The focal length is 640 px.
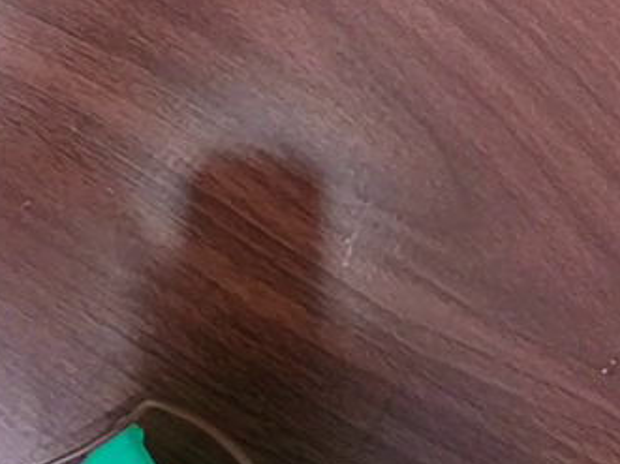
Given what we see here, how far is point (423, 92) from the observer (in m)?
0.165

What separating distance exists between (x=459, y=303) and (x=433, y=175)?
0.114 ft

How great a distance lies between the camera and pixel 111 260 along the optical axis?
15.8 cm

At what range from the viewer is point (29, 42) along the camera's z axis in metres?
0.155

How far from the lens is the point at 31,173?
6.11 inches

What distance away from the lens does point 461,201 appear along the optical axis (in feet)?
0.545

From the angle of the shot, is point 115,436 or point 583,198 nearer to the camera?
point 115,436

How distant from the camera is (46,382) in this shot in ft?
0.511

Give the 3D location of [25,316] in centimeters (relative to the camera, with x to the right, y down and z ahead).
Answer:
(-7.5, 2.1, 15.5)

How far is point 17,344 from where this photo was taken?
15.5cm

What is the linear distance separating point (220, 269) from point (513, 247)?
0.078 meters

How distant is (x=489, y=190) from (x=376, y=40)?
5.0 cm

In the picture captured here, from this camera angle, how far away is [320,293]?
16.3 cm

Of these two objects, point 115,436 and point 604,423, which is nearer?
point 115,436

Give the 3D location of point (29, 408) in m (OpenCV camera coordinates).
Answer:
(-0.076, 0.046, 0.155)

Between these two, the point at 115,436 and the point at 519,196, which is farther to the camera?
the point at 519,196

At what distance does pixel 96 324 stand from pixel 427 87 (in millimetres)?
106

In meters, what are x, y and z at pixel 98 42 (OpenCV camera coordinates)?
(-0.055, -0.050, 0.157)

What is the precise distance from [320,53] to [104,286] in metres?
0.082

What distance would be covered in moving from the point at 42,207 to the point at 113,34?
49 millimetres

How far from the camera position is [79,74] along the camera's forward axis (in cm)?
15.6
